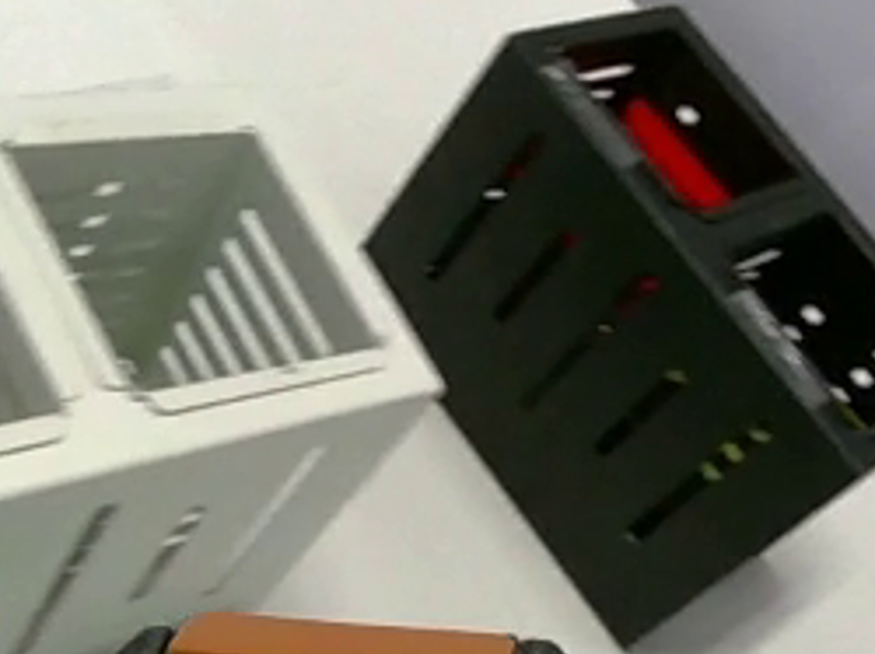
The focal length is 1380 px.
the taller black slotted box_width:
160 mm
distance from camera to the taller black slotted box:
456 mm
